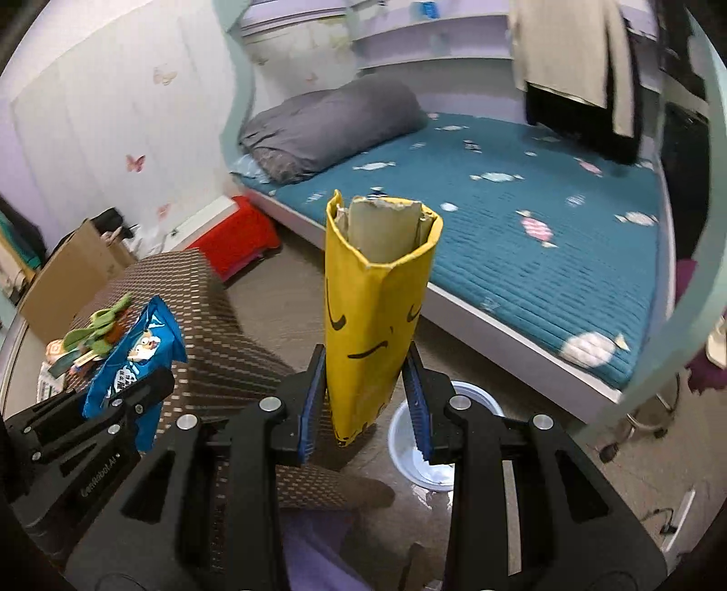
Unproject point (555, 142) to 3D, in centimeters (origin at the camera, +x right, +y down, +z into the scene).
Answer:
(83.8, -60.7, 92.7)

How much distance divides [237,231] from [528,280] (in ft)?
4.348

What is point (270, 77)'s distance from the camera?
4.335 ft

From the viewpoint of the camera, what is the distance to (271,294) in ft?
4.313

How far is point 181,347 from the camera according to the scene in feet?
0.477

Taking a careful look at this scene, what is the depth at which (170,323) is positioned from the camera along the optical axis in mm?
145

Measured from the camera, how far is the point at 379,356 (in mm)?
87

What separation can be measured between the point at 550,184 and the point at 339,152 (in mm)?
863

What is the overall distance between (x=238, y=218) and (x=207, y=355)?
1254 mm

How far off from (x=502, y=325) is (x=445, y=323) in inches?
6.72

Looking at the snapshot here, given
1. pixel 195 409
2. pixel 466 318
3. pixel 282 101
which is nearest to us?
pixel 195 409

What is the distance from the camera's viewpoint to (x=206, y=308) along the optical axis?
27.1cm

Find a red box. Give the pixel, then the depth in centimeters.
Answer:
(241, 232), 135.6 centimeters

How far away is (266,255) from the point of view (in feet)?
5.167

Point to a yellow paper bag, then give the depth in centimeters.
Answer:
[373, 300], 7.1 centimeters

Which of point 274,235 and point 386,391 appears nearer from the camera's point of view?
point 386,391

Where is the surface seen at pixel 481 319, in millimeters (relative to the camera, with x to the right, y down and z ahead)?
(224, 76, 508)

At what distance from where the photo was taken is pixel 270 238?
1.484 metres

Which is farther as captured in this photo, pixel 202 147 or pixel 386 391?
pixel 202 147
